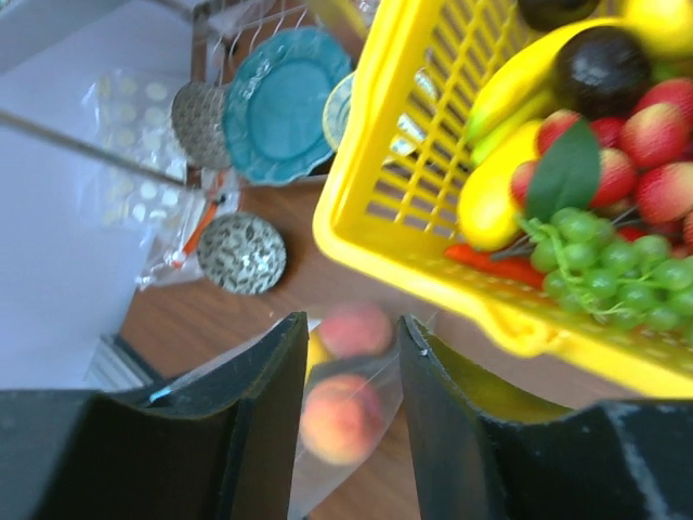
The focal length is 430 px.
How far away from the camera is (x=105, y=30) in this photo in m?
0.60

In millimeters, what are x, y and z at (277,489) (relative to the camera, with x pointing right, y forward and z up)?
(-17, 92, -49)

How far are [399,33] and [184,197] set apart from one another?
515 millimetres

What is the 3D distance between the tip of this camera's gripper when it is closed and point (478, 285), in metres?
0.12

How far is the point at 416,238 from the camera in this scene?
337 millimetres

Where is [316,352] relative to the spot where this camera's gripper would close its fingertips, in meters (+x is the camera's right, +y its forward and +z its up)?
(-0.038, 0.292, -0.071)

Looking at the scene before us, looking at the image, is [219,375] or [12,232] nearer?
[219,375]

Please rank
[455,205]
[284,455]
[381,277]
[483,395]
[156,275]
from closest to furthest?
[483,395], [284,455], [381,277], [455,205], [156,275]

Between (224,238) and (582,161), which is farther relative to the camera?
(224,238)

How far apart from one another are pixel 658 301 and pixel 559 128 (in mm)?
125

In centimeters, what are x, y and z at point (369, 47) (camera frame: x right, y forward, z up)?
(0.9, 26.2, 13.6)

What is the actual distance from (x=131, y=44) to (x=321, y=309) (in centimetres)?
48.6

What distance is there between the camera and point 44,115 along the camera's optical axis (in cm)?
58.9

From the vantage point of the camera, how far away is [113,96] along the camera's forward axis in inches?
24.17

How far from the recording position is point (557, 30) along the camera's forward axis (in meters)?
0.34

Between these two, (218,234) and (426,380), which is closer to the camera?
(426,380)

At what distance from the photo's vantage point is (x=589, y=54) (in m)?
0.29

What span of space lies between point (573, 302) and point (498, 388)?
0.21m

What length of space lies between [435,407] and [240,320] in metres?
0.58

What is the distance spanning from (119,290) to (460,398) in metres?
0.84

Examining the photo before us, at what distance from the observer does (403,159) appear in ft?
0.99

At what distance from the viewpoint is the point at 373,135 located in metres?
0.27

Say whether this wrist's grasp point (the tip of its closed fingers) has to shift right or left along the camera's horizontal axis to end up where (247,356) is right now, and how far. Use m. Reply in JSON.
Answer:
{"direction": "left", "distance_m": 0.024}

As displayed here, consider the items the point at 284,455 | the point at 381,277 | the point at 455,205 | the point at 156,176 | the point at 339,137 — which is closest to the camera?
the point at 284,455

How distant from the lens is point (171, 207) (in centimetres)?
69.4

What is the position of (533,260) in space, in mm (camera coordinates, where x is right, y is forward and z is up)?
(123, 293, 4)

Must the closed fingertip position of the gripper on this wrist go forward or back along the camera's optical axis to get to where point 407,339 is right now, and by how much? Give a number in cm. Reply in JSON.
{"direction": "back", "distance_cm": 2.9}
